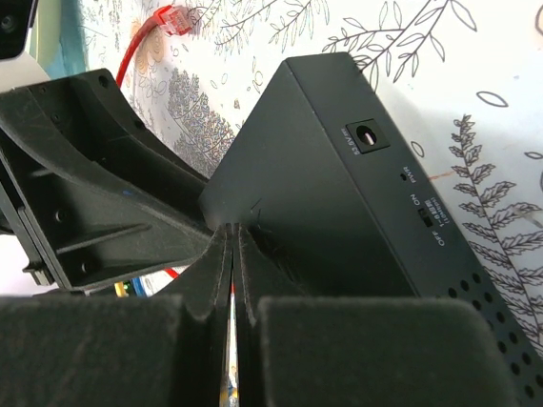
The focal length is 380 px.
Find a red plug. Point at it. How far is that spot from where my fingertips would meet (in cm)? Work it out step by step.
Where the fingertips would meet: pixel (235, 231), depth: about 14.9 cm
Red plug: pixel (171, 17), depth: about 20.4 cm
Ahead = object depth - fingertip depth = 20.4 - 14.9 = 5.5 cm
Right of the fingertips: about -3.5 cm
Down from the fingertips: about -11.0 cm
Straight-line distance = sqrt(ahead^2 + right^2 + down^2) = sqrt(5.5^2 + (-3.5)^2 + (-11.0)^2) = 12.8 cm
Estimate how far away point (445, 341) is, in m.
0.031
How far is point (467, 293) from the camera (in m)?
0.089
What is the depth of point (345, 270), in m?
0.103
